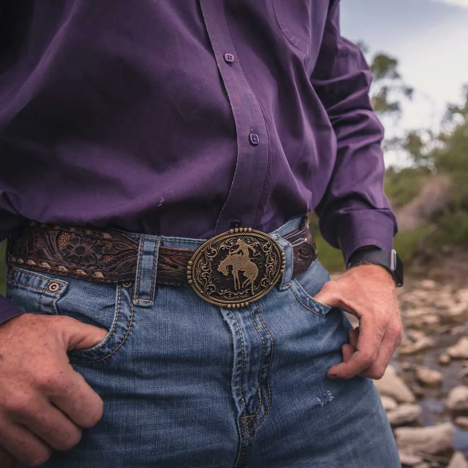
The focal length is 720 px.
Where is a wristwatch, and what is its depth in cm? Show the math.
Location: (380, 260)
Edges: (353, 253), (402, 269)
Span in pixels = √((402 − 353)² + (269 − 253)²) = 52 px
Actual span ≈ 6.2 cm
Distance = focal length × actual span / span in pixels = 720 × 6.2 / 52 = 85.8 cm
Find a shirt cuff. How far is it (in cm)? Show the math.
Location: (364, 231)
Edges: (336, 235), (396, 226)
Span in pixels = √((396 − 336)² + (235 − 226)²) = 61 px
Actual span ≈ 7.4 cm
Distance = focal length × actual span / span in pixels = 720 × 7.4 / 61 = 87.3 cm
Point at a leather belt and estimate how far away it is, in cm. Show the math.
Location: (119, 252)
Edges: (9, 252), (316, 255)
Span in pixels = √((316 − 9)² + (255 − 252)²) = 307 px
Actual span ≈ 29.8 cm
Distance = focal length × actual span / span in pixels = 720 × 29.8 / 307 = 69.9 cm
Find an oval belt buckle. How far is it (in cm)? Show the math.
Location: (236, 267)
Edges: (188, 281), (284, 252)
Span in pixels = √((284 − 188)² + (281 − 252)²) = 100 px
Actual span ≈ 10.0 cm
Distance = focal length × actual span / span in pixels = 720 × 10.0 / 100 = 72.0 cm
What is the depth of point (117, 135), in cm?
70.6
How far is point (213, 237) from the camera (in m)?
0.713
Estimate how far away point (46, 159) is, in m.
0.711
